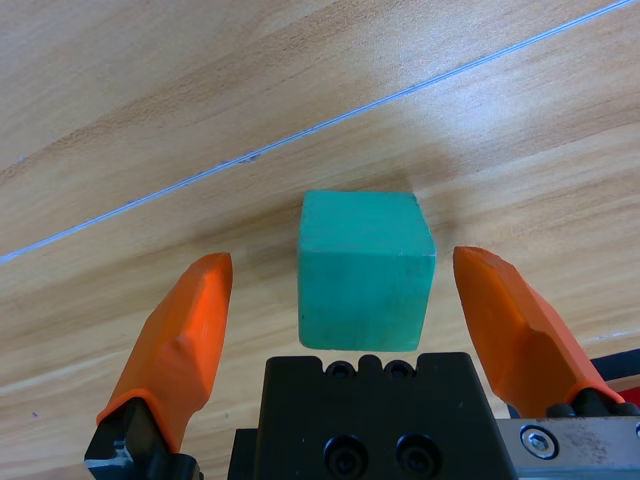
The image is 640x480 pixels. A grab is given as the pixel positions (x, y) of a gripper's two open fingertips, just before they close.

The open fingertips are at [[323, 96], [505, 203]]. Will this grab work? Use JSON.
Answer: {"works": false, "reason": "slips"}

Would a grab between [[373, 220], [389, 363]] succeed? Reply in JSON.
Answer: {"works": false, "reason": "finger_hits_object"}

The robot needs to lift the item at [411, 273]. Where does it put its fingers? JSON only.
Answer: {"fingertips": [[272, 248], [439, 252]]}

